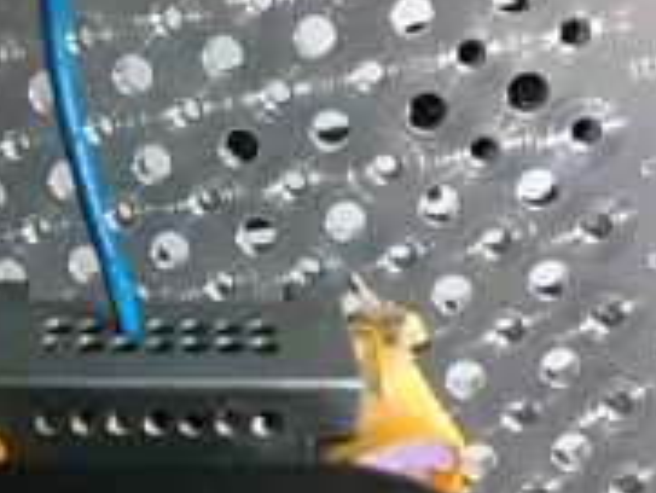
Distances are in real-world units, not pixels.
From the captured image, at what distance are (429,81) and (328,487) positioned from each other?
6.80 inches

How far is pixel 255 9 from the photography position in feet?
0.79

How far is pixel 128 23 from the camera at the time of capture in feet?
0.78

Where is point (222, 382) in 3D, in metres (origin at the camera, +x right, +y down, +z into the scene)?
(-0.010, 0.014, 0.109)

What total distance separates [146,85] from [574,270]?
108mm

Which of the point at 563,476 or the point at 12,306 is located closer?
the point at 12,306

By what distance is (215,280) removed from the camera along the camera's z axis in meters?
0.25

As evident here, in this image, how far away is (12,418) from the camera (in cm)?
10.8

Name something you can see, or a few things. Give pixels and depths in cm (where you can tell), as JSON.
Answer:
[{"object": "grey connector", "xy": [154, 404], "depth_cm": 10.9}, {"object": "blue cable", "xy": [67, 85]}]

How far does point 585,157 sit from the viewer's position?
0.26 m

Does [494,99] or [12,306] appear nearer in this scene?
[12,306]

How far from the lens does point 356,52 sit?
0.800 feet

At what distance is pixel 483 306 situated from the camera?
26.9 centimetres

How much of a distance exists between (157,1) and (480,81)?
0.242 feet

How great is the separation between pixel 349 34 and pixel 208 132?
0.04m

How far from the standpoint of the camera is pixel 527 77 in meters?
0.26

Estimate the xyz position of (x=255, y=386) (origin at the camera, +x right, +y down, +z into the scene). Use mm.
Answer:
(-7, 14, 110)
